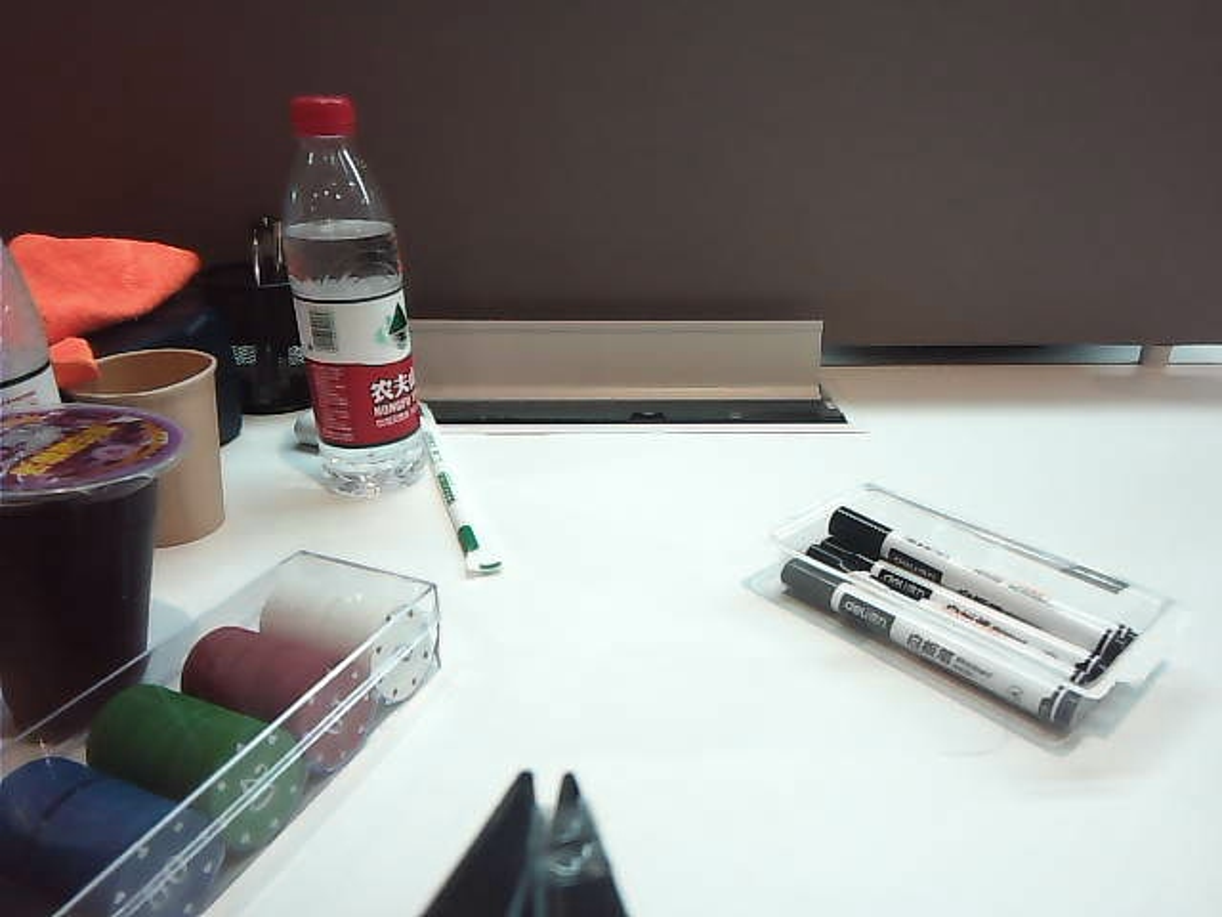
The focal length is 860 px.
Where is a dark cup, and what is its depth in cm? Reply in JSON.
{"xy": [77, 554], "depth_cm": 31.4}
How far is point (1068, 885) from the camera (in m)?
0.28
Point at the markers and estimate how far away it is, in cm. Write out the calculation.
Position in the image: (955, 606)
Opposite edges: (821, 543), (1098, 675)
Size in pixels = √((1098 - 821)² + (675 - 543)²) = 307 px
Actual size ≈ 13.5 cm
Depth = focal length × actual size / size in pixels = 860 × 13.5 / 307 = 37.8 cm
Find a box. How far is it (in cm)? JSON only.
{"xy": [1144, 608], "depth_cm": 38.3}
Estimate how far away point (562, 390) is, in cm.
71.0
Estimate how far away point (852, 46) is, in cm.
64.4
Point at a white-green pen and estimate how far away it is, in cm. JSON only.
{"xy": [455, 509], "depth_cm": 51.2}
